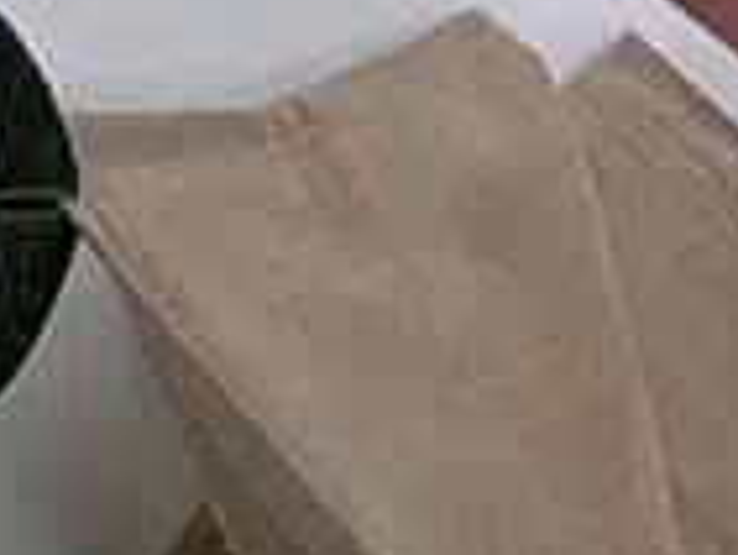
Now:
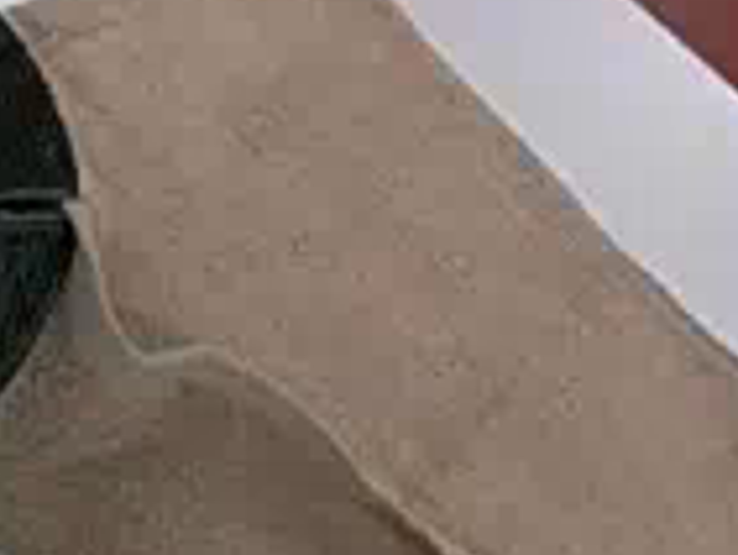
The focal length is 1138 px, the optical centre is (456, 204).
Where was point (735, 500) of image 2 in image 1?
[471, 232]
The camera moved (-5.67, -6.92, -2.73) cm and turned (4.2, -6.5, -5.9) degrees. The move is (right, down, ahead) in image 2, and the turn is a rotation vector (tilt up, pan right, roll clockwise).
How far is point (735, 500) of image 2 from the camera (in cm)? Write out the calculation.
Match in image 1: (471, 232)
Lens distortion: small
Without the rotation = (471, 232) rotated by (-4.2, 6.5, 5.9) degrees = (594, 324)
Disparity in y = 324 − 500 = -176 px
Pixels from centre = 324 − 204 = 120 px
Depth = (focal length × move down − pixels from centre × move ahead) / disparity = (1138 × (-6.92) − 120 × (-2.73)) / (-176) = (-7874.96 − (-327.6)) / (-176) = -7547.36 / (-176) = 42.9 cm
